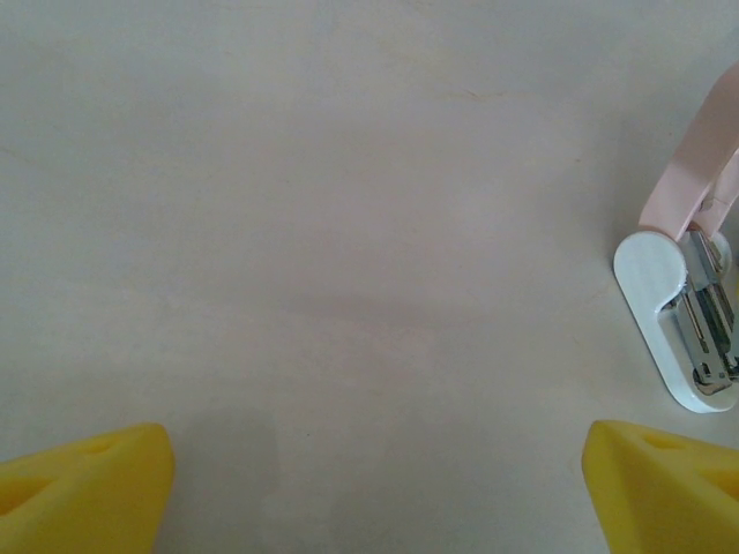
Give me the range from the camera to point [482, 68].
0.189m
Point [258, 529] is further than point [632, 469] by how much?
0.030m
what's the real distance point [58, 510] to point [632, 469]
0.090m
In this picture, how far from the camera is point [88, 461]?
0.074m
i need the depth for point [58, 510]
0.063m
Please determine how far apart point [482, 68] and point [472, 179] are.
0.058m
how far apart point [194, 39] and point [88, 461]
0.134m
